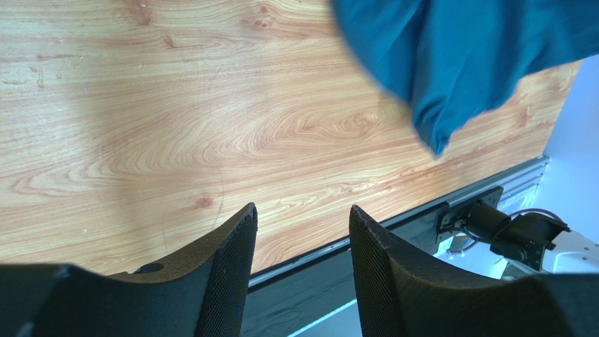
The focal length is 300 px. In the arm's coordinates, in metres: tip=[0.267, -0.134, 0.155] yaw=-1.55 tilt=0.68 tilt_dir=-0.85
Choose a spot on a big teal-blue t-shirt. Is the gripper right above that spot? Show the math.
Big teal-blue t-shirt: at (457, 56)
Spot straight below the gripper: (214, 127)
Offset right in the picture ≈ 0.297 m
Offset up in the picture ≈ 0.048 m
Picture right, in the arm's axes = (cos(yaw), sin(yaw)) = (cos(-1.55), sin(-1.55)) = (0.021, -1.000)
Picture up, in the arm's axes = (-sin(yaw), cos(yaw)) = (1.000, 0.021)
Move = offset right × picture right + offset up × picture up = 0.297 × (0.021, -1.000) + 0.048 × (1.000, 0.021) = (0.054, -0.296) m
New position = tip + move = (0.267, -0.134) + (0.054, -0.296) = (0.321, -0.430) m
Distance to move = √(0.054² + (-0.296)²) = 0.301 m
Lined up (within 0.02 m)? 0.301 ≥ 0.02, so no
